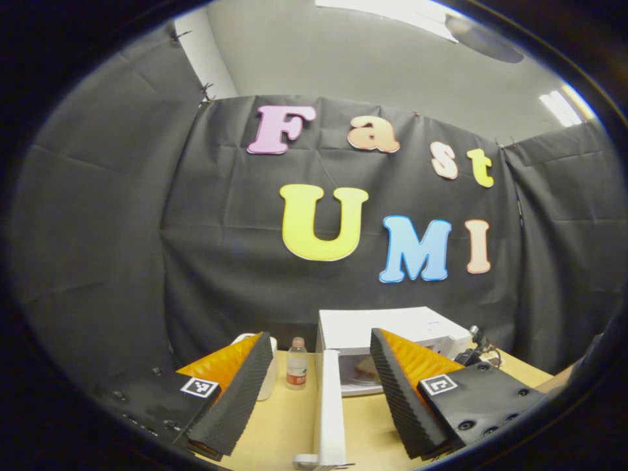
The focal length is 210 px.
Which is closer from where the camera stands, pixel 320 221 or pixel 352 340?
pixel 352 340

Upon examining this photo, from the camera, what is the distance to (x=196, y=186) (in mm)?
769

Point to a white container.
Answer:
(271, 373)

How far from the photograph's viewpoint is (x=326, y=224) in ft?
2.722

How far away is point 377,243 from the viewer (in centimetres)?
82.7

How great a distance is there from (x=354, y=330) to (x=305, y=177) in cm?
68.0

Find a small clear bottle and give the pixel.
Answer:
(296, 364)

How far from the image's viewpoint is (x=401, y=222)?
84.5cm

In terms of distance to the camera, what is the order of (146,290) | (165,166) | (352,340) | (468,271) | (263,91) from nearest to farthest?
(352,340) < (146,290) < (165,166) < (468,271) < (263,91)

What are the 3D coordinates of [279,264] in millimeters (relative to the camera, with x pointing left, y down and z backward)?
(130, 125, -776)

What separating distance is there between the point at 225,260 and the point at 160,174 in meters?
0.494

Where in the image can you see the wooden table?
(282,425)

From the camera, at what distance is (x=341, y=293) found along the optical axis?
79.0 cm

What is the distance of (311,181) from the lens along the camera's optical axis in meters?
0.847

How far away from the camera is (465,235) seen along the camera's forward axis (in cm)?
84.6

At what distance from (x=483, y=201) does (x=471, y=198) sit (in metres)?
0.101

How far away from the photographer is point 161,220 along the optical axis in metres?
0.718

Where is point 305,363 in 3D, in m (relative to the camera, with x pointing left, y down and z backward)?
(0.027, 0.425, -0.507)

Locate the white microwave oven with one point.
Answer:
(390, 327)

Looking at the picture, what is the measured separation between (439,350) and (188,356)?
1035 mm

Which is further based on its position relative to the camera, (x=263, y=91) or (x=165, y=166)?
(x=263, y=91)

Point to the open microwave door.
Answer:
[331,409]
